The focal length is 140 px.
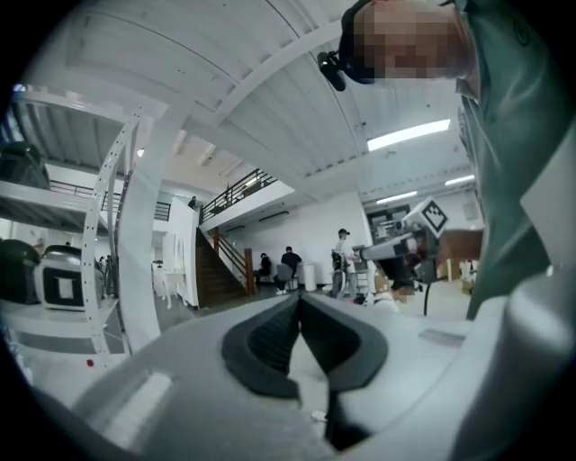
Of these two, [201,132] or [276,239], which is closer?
[201,132]

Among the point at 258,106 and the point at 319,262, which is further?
the point at 319,262

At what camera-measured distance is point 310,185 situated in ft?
10.613

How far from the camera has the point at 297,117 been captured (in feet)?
5.179

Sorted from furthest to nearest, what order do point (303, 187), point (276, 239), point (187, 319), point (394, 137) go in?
point (276, 239) > point (303, 187) > point (187, 319) > point (394, 137)

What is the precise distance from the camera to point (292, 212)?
481.3cm

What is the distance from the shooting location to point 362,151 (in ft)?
7.554

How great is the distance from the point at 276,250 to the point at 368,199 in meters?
3.698

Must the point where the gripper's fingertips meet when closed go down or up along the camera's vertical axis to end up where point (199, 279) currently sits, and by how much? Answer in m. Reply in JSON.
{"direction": "down", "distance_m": 1.046}

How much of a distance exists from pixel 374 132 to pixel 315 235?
316.5 cm

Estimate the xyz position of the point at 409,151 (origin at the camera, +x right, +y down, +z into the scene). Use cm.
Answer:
(260.0, -178.0, 224.0)

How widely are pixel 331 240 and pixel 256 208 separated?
2.410 m

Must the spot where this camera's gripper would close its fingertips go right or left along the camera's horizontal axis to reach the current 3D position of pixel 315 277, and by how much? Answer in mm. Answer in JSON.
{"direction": "right", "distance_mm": 663}

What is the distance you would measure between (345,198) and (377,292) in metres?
2.804

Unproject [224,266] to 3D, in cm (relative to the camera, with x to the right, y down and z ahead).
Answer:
(-228.6, 120.5, 425.6)

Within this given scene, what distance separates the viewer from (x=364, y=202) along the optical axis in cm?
430.8

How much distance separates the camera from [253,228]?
5570 mm

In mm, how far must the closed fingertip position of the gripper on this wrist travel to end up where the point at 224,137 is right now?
2096

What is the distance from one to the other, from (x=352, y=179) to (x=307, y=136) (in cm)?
197.2

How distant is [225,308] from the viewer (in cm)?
258.4

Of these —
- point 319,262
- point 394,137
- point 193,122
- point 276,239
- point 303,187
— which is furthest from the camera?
point 276,239

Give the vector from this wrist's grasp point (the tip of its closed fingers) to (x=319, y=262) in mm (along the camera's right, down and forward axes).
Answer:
(840, 912, 4011)

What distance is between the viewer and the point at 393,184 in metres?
3.675

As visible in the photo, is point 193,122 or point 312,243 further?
point 312,243

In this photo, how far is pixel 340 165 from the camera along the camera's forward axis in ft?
8.885

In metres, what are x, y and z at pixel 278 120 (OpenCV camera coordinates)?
(-0.193, -1.540, 1.584)

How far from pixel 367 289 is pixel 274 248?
10.902ft
